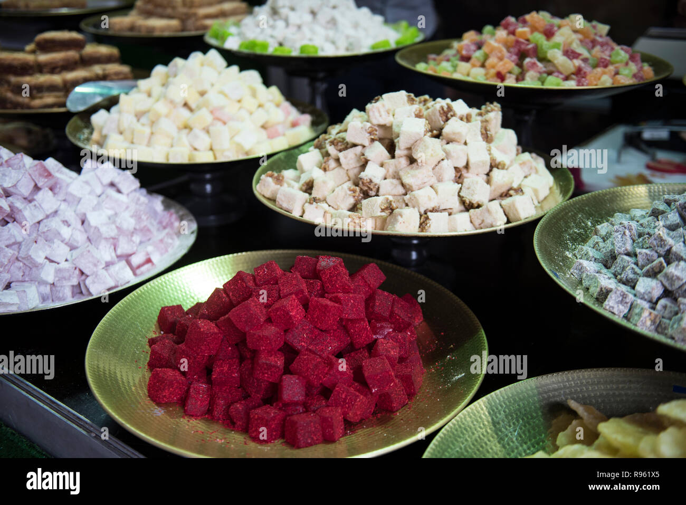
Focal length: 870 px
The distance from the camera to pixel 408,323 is 75.0 centimetres.
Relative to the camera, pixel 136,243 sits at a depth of 88.6 centimetres.
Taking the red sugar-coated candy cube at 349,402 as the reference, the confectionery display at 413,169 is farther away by 14.7 centimetres.
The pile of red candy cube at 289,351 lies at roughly 70.6 centimetres from the camera.
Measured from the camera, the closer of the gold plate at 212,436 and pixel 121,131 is the gold plate at 212,436.
